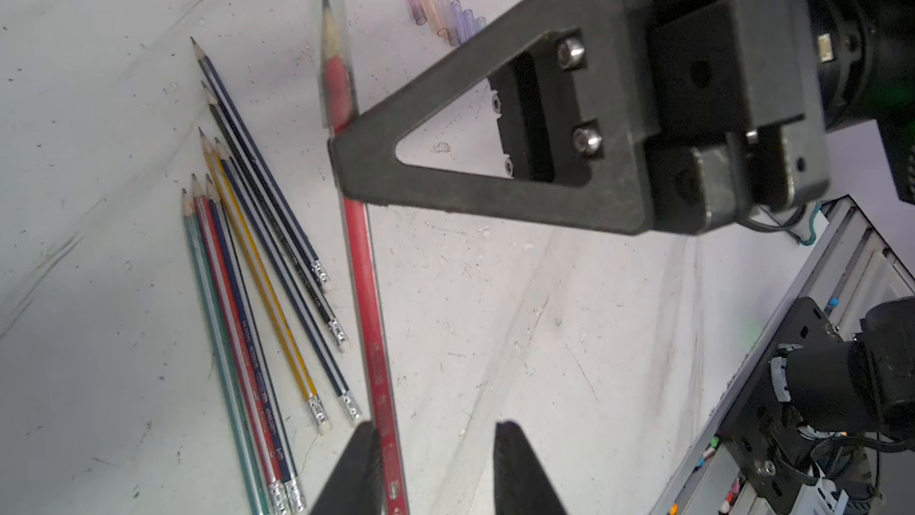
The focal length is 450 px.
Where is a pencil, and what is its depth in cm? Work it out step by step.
Location: (210, 153)
Edge pixels: (199, 130), (325, 431)
Size in the image = sqrt((325 - 199)**2 + (431 - 130)**2) = 326 px
Actual size ~ 18.6 cm
Depth = focal length * actual size / size in the image = 450 * 18.6 / 326 = 25.7 cm
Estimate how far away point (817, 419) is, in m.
0.358
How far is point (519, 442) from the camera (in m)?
0.085
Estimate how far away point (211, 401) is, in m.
0.233
